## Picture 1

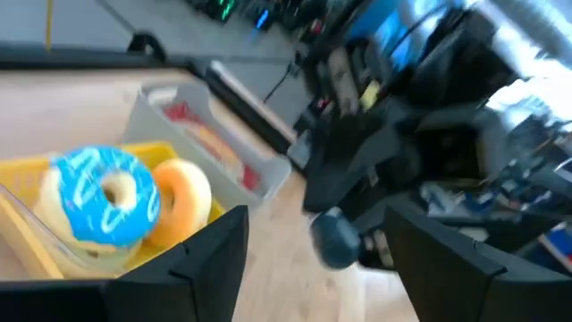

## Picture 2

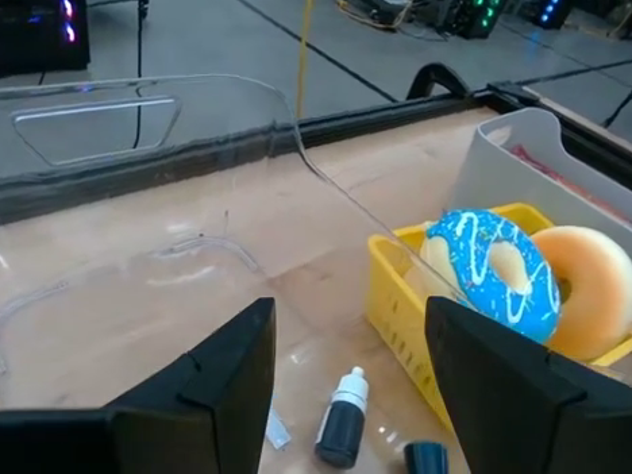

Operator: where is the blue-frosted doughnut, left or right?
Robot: right
